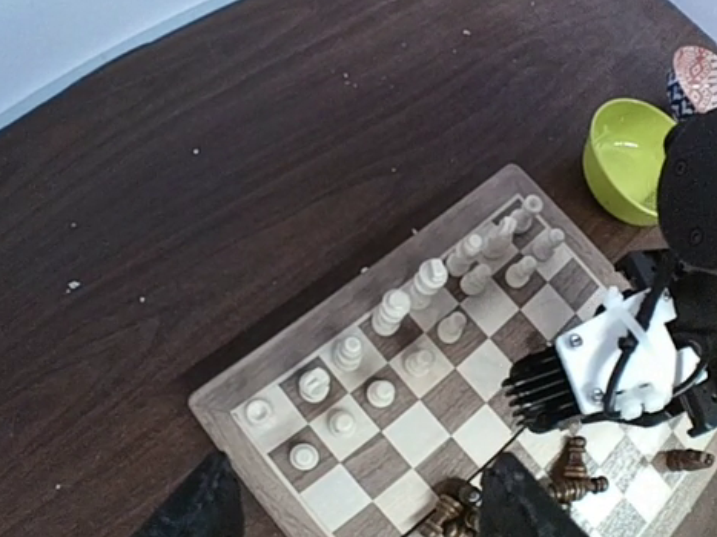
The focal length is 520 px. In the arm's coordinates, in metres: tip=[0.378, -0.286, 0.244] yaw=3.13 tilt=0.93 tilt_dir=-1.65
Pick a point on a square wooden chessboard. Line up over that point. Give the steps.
Square wooden chessboard: pixel (353, 510)
Spot straight below the gripper: (329, 475)
Gap right in the image ≈ 0.014 m
Gap up in the image ≈ -0.021 m
Image right, in the arm's axes = (cos(yaw), sin(yaw)) = (cos(3.13), sin(3.13)) = (-1.000, 0.012)
Image up, in the arm's axes = (-sin(yaw), cos(yaw)) = (-0.012, -1.000)
Move = gap right × image right + gap up × image up = 0.014 × (-1.000, 0.012) + (-0.021) × (-0.012, -1.000) = (-0.014, 0.021) m
New position = tip + move = (0.378, -0.286) + (-0.014, 0.021) = (0.364, -0.265) m
Length of the move = √((-0.014)² + 0.021²) = 0.025 m
Already lined up (within 0.02 m)? 0.025 ≥ 0.02, so no
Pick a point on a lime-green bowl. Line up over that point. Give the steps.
Lime-green bowl: pixel (624, 149)
Spot straight below the gripper: (329, 475)
Gap right in the image ≈ 0.254 m
Gap up in the image ≈ 0.254 m
Image right, in the arm's axes = (cos(yaw), sin(yaw)) = (cos(3.13), sin(3.13)) = (-1.000, 0.012)
Image up, in the arm's axes = (-sin(yaw), cos(yaw)) = (-0.012, -1.000)
Move = gap right × image right + gap up × image up = 0.254 × (-1.000, 0.012) + 0.254 × (-0.012, -1.000) = (-0.257, -0.251) m
New position = tip + move = (0.378, -0.286) + (-0.257, -0.251) = (0.121, -0.537) m
Length of the move = √((-0.257)² + (-0.251)²) = 0.359 m
Already lined up (within 0.02 m)? 0.359 ≥ 0.02, so no
